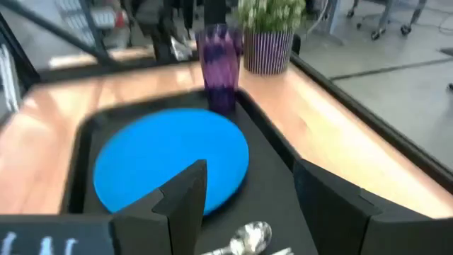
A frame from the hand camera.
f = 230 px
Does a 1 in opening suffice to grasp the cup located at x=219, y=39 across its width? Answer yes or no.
No
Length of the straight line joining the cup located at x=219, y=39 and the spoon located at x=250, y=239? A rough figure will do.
It's about 13 in.
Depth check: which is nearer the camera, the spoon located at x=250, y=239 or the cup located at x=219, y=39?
Looks like the spoon.
